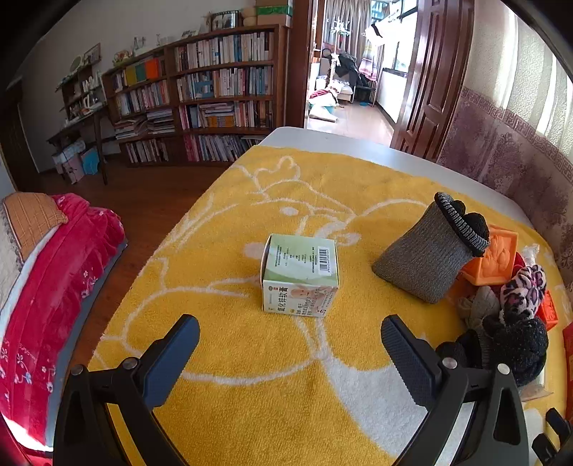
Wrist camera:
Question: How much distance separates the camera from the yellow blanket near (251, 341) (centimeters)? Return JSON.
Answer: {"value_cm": 15.4}

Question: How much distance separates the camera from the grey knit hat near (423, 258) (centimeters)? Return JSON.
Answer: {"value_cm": 16.3}

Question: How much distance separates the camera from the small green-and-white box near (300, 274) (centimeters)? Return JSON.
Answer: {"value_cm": 14.4}

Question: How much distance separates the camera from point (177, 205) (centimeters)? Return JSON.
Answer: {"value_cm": 130.7}

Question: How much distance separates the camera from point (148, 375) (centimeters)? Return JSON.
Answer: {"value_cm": 5.7}

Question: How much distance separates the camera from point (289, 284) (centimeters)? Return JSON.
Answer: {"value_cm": 14.0}

